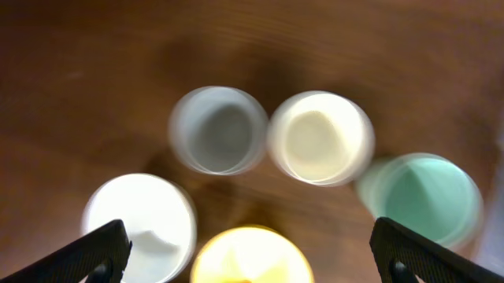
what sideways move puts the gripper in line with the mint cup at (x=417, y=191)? Should be 175 millimeters to the right.
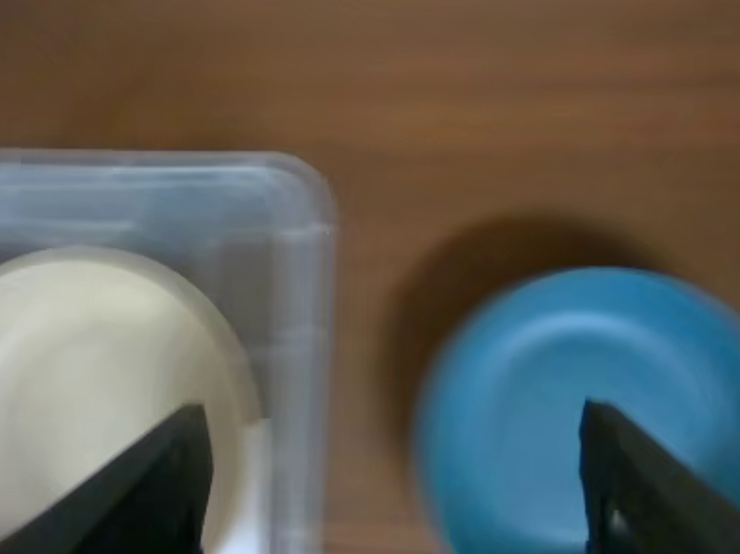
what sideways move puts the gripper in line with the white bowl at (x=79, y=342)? Should be 177 millimeters to the left.
